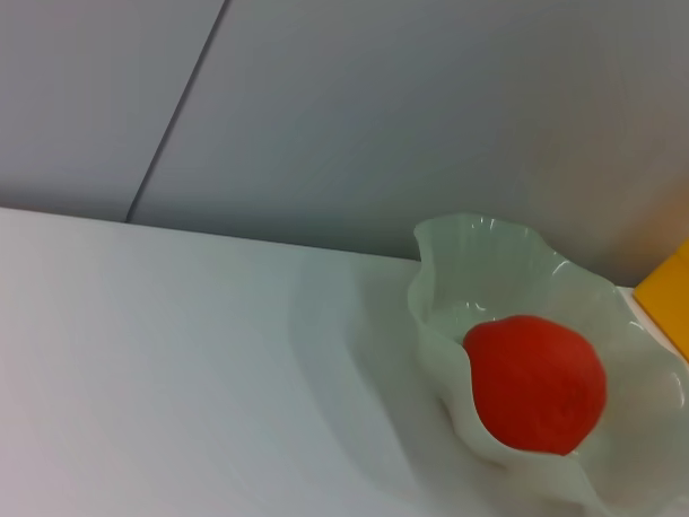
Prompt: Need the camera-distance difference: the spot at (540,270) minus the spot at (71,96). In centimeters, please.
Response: About 17.3 cm further away.

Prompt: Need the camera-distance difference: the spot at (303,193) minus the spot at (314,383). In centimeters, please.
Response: About 7.6 cm further away.

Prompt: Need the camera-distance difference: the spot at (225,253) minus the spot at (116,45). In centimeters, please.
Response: About 8.1 cm further away.

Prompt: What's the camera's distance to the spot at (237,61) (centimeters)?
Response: Maybe 34.1 cm.

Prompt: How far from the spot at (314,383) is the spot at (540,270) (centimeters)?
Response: Approximately 21.5 cm.

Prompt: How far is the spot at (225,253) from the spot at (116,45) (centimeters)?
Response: 12.8 cm

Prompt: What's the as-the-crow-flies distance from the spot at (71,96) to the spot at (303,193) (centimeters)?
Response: ~15.4 cm

